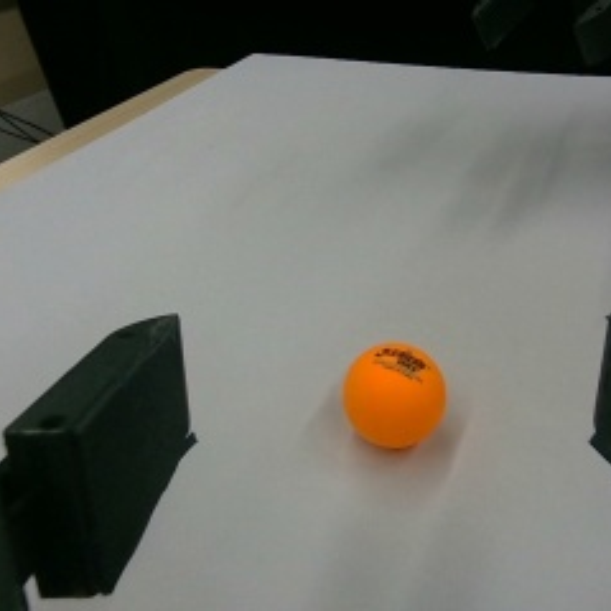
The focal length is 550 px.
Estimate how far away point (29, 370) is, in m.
0.269
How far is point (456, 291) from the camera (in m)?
0.301
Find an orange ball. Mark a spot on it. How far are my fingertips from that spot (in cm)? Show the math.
Where the fingertips would meet: pixel (399, 337), depth ≈ 11.2 cm
Orange ball: pixel (395, 385), depth ≈ 19.7 cm
Forward = object depth − fingertip depth = 19.7 − 11.2 = 8.5 cm
Right of the fingertips ≈ 0.7 cm
Down from the fingertips ≈ 2.2 cm
Straight-line distance = √(forward² + right² + down²) = √(8.5² + 0.7² + 2.2²) = 8.8 cm
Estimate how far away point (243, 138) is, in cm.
48.6
